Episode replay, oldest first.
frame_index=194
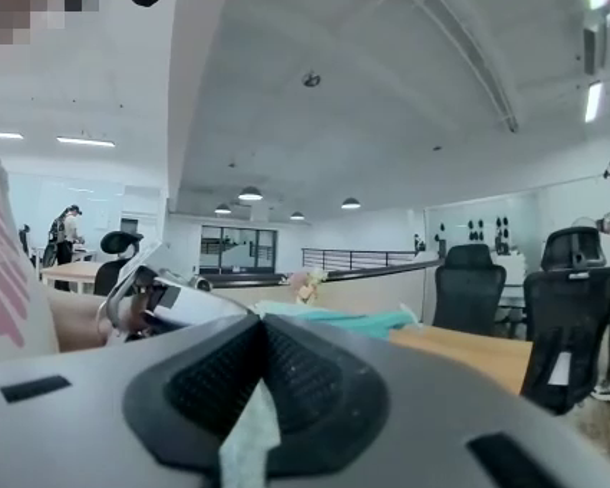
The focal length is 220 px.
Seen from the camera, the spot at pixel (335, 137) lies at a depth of 4.11 m.
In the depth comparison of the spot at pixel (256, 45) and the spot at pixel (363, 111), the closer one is the spot at pixel (256, 45).
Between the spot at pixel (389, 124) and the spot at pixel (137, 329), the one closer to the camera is the spot at pixel (137, 329).
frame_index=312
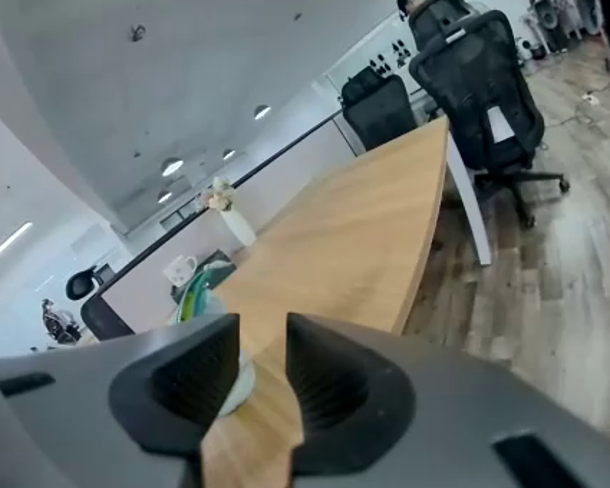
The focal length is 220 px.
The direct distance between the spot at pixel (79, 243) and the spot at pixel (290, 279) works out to 5.49 m.
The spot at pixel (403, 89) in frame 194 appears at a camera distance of 2.81 m.
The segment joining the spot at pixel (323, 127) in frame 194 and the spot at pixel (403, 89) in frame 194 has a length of 1.56 m.
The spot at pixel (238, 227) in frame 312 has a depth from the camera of 0.89 m.
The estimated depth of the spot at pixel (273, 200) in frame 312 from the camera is 1.09 m.
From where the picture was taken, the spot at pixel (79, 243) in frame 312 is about 3.19 m away.
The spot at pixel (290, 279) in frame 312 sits 0.49 m from the camera.
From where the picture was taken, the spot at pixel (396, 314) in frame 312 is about 0.26 m away.
